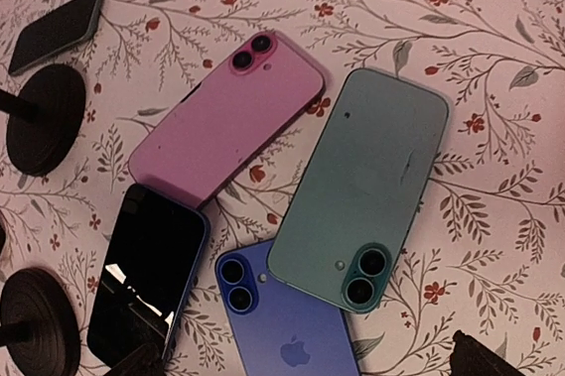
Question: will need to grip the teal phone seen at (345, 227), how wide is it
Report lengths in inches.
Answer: It's about 2.7 inches across.

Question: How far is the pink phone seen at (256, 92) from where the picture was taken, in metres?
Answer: I'd say 0.220 metres.

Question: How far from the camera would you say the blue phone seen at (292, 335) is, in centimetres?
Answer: 19.4 centimetres.

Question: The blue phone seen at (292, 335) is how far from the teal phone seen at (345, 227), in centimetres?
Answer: About 7.4 centimetres, straight-line.

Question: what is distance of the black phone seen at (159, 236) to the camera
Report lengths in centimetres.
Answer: Close to 20.8 centimetres.

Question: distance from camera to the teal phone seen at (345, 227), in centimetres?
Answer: Its depth is about 19.3 centimetres.

